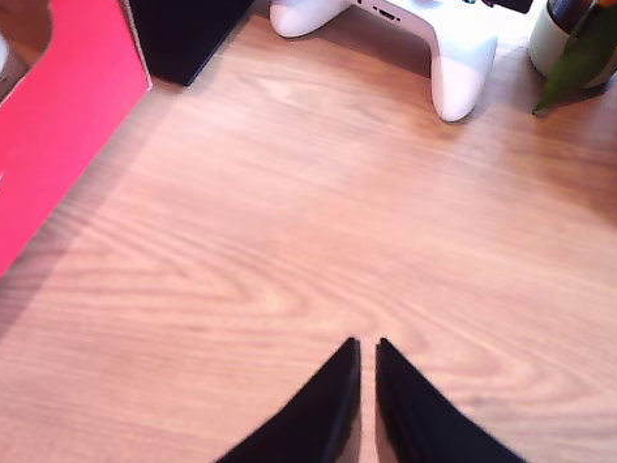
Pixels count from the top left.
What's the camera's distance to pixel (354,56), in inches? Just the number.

16

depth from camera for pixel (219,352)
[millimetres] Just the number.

308

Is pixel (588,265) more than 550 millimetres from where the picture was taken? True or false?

False

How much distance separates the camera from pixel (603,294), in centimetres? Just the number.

33

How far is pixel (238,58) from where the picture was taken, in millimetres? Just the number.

414

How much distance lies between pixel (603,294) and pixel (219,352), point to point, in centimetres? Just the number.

22

